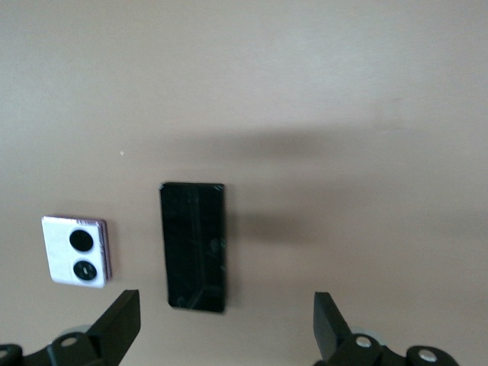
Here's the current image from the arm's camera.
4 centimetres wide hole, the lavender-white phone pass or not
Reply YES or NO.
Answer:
NO
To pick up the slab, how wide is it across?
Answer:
7.2 centimetres, roughly.
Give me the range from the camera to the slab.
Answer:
About 33.1 centimetres from the camera.
